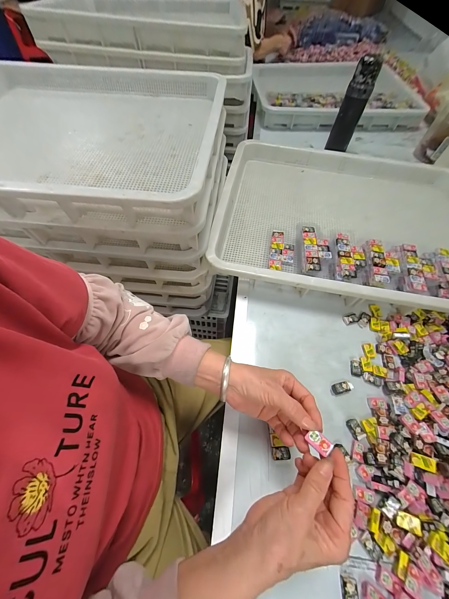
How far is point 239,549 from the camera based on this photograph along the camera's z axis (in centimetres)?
20.7

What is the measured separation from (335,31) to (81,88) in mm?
1881

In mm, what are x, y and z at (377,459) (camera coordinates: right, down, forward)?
(219, 228, 323)

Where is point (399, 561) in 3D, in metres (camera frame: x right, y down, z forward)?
(0.214, 0.321, 0.277)

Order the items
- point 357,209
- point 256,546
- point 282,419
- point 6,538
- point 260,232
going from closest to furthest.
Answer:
point 6,538 < point 256,546 < point 282,419 < point 260,232 < point 357,209

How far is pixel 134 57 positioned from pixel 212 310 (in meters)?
0.761

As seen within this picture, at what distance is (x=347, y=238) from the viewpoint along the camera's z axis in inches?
19.29

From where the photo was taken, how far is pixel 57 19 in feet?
2.008

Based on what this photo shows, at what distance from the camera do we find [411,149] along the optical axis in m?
0.829

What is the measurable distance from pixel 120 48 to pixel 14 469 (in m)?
0.973

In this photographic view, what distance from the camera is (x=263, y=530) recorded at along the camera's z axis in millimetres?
206

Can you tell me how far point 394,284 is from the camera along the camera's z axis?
1.432ft

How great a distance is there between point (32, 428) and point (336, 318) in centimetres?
47.8

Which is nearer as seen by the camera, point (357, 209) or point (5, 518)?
point (5, 518)

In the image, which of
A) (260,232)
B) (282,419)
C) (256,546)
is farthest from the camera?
(260,232)

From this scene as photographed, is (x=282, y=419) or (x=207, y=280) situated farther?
(x=207, y=280)

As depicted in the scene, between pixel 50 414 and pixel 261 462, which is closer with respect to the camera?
pixel 50 414

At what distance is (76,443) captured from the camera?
193 millimetres

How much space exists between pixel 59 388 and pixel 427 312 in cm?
61.0

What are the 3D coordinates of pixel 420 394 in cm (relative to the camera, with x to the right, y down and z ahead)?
(31.9, 15.5, 36.9)

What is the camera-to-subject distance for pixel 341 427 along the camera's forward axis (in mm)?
359

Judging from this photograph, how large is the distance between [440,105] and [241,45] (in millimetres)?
782

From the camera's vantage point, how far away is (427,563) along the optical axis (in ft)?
0.898
